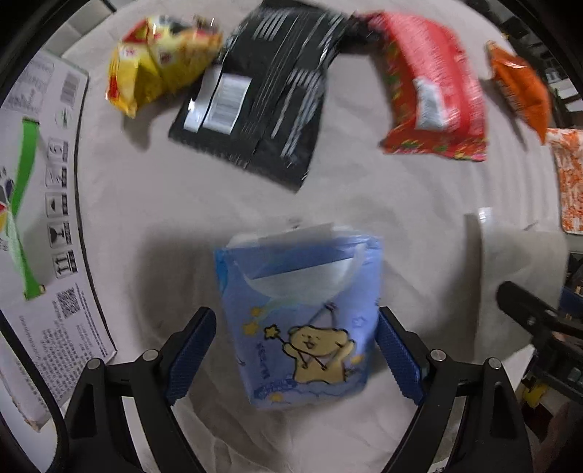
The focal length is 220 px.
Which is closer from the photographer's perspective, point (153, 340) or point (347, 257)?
point (347, 257)

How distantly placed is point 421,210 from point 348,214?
4.1 centimetres

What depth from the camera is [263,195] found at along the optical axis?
10.2 centimetres

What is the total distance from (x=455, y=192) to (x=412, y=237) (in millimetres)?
42

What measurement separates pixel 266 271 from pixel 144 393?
6.6cm

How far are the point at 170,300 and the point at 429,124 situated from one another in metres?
0.18

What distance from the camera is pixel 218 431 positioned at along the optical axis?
0.402 feet

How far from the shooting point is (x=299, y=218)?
4.08 inches

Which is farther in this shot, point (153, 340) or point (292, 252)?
point (153, 340)

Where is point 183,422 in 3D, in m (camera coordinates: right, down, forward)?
(-0.086, 0.139, 0.119)

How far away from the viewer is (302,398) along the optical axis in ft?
0.32

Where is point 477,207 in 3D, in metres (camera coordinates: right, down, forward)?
(0.116, -0.025, 0.103)

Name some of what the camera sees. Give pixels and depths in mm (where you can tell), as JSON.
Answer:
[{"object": "yellow snack bag", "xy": [152, 68]}, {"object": "red packet", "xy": [433, 90], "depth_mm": 90}, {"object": "orange bag", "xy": [521, 87]}, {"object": "cloth-covered bench", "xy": [152, 204], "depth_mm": 101}, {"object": "cardboard box", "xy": [40, 233]}, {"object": "black packet", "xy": [262, 105]}]

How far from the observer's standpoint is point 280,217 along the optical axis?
4.07 inches

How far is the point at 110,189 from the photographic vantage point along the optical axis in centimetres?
9.9

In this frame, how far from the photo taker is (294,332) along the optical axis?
9.4 cm

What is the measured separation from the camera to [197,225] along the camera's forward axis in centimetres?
10.3
